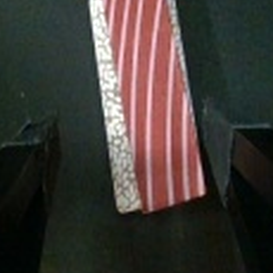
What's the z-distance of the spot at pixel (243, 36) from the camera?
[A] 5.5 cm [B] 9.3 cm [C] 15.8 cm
C
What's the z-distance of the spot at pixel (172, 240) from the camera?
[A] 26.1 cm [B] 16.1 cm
B
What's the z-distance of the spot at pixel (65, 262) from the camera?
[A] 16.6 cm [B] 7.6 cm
A
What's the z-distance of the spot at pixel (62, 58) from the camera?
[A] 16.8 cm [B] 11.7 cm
A
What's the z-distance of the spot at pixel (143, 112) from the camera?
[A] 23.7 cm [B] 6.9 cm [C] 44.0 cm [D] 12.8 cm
D
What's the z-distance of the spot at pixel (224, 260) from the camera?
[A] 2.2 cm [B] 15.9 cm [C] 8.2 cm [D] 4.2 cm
B
